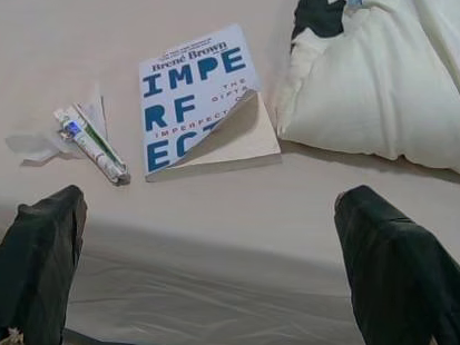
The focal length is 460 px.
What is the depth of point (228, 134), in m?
0.474
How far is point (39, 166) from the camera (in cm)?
50.6
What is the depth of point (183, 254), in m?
0.432
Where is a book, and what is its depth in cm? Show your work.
Pixel: (206, 122)
Opposite edges: (142, 112), (258, 93)
Apparent size = sqrt((258 - 142)**2 + (112 - 93)**2) = 118 px
Physical size ~ 13.2 cm
Depth = focal length * physical size / apparent size = 460 * 13.2 / 118 = 51.5 cm
